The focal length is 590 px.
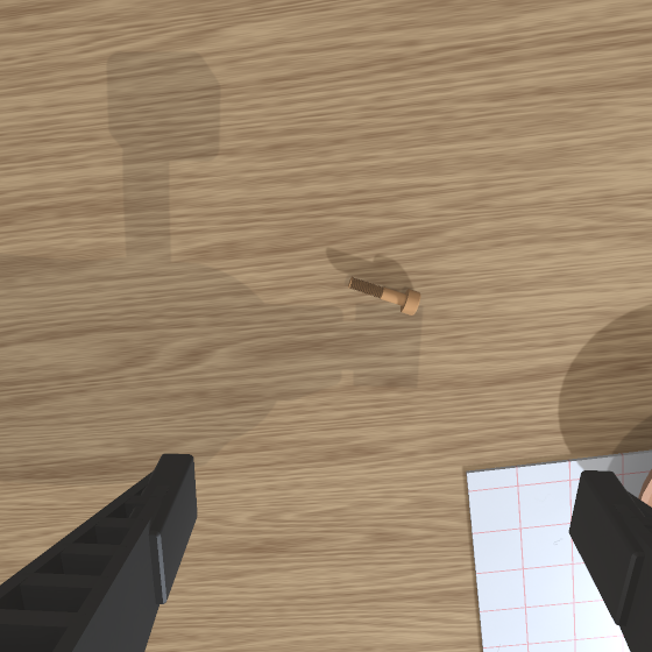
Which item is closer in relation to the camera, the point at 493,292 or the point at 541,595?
the point at 493,292

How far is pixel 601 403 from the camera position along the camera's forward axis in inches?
9.70

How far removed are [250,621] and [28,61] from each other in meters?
0.260

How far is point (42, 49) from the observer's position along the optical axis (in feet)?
0.691

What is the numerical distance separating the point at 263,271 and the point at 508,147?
10.2cm

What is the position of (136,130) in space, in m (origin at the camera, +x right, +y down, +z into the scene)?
(-0.070, -0.072, 0.218)

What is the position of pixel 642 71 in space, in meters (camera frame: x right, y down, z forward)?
(0.110, -0.088, 0.206)

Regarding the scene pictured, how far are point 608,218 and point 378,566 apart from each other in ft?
0.593

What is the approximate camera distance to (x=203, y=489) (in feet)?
0.874

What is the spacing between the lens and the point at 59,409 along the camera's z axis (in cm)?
25.6

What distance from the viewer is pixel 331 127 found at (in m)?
0.216

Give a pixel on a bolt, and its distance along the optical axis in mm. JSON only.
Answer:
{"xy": [389, 295], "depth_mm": 227}

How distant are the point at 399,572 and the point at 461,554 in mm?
30

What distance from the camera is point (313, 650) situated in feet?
0.963

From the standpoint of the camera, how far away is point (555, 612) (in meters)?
0.279

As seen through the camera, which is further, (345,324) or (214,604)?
(214,604)

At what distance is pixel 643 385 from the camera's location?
24.3 centimetres
